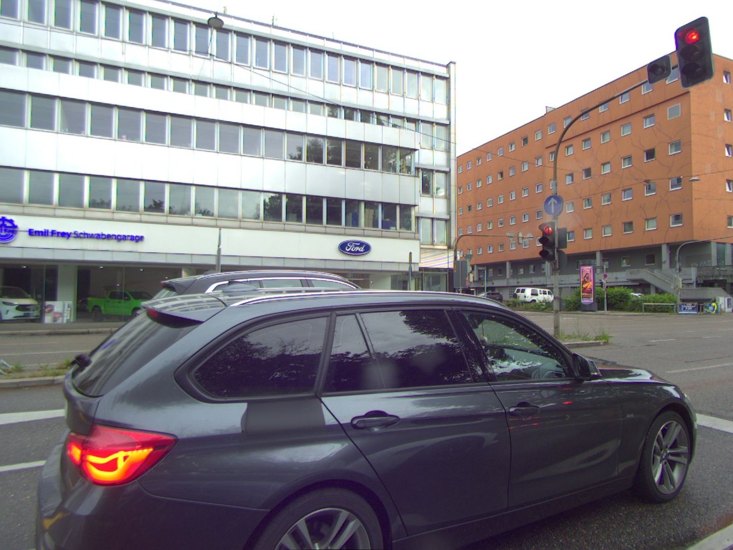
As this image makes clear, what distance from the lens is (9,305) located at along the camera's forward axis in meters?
22.0

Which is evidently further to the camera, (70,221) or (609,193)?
(609,193)

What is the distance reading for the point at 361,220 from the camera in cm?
2778

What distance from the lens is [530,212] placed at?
71.6 meters

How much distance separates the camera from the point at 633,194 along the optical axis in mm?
56702

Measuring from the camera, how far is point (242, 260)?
80.3 feet

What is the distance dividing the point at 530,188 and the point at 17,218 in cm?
6699

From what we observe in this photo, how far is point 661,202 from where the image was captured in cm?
5363

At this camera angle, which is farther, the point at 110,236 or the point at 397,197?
the point at 397,197

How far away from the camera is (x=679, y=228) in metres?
51.7

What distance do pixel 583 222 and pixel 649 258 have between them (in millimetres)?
8928

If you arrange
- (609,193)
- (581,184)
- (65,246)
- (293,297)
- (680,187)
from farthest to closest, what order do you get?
(581,184) → (609,193) → (680,187) → (65,246) → (293,297)

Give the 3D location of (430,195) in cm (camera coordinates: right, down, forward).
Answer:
(482, -572, 3430)

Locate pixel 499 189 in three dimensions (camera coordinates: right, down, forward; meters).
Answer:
(22.41, -13.95, 78.04)

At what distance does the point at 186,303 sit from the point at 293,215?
26.9 m

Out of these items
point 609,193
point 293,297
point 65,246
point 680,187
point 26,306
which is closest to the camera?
point 293,297

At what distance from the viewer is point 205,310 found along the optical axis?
198cm

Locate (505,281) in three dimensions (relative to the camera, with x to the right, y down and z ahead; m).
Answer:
(22.95, 1.06, 75.93)

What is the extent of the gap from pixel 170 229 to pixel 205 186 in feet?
14.5

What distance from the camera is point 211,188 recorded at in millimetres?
24059

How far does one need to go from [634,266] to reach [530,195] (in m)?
21.8

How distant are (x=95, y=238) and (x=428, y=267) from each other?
70.8 ft

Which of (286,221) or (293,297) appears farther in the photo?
(286,221)
